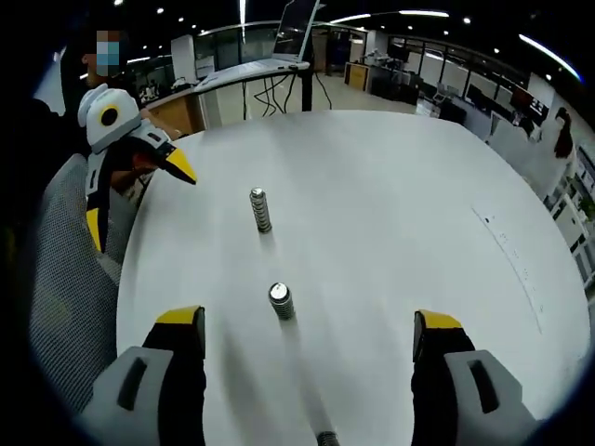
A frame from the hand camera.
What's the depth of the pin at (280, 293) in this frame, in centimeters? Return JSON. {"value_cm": 12.2}
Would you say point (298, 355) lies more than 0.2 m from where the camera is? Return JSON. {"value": false}
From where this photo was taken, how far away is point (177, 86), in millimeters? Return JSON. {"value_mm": 1344}
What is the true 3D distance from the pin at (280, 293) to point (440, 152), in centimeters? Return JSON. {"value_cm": 49.8}
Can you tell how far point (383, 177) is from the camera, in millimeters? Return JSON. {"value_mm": 297}
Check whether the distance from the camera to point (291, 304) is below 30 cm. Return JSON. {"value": true}
